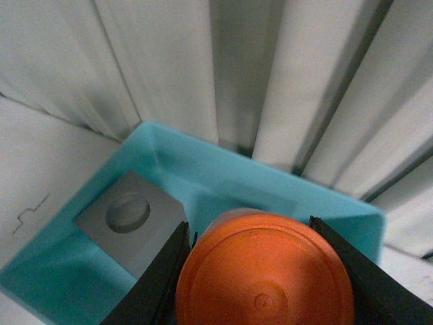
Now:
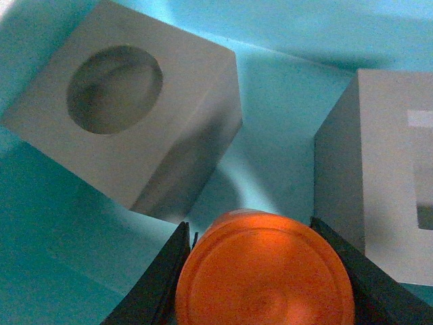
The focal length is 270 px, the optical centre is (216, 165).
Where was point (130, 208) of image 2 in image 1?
[128, 266]
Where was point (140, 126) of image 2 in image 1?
[137, 231]
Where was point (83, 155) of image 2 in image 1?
[110, 241]
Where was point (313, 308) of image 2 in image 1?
moved
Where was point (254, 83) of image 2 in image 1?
[200, 209]
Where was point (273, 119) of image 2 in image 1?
hidden
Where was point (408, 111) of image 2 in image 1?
hidden
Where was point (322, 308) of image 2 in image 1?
moved
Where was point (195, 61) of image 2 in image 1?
[166, 204]
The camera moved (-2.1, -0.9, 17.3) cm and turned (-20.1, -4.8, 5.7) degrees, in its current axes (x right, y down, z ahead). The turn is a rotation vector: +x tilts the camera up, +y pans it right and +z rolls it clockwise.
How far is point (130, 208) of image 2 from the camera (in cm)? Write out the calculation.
Same point in image 1: (128, 266)
Lens distortion: small
Corrected for the turn = (128, 266) rotated by (20.1, 4.8, -5.7) degrees = (163, 172)
Parallax in y = 172 - 208 = -36 px
Pixels from centre = 172 - 165 = 7 px
Depth = (focal length * move down - pixels from centre * move ahead) / parallax = (270 * (-0.9) - 7 * 17.3) / (-36) = (-243 - 121.1) / (-36) = -364.1 / (-36) = 10.1 cm
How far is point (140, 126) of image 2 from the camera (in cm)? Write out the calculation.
Same point in image 1: (137, 231)
Lens distortion: small
Corrected for the turn = (137, 231) rotated by (20.1, 4.8, -5.7) degrees = (165, 141)
Parallax in x = 165 - 140 = 25 px
Pixels from centre = 165 - 216 = -51 px
Depth = (focal length * move right - pixels from centre * move ahead) / parallax = (270 * (-2.1) - (-51) * 17.3) / 25 = (-567 - (-882.3)) / 25 = 315.3 / 25 = 12.6 cm
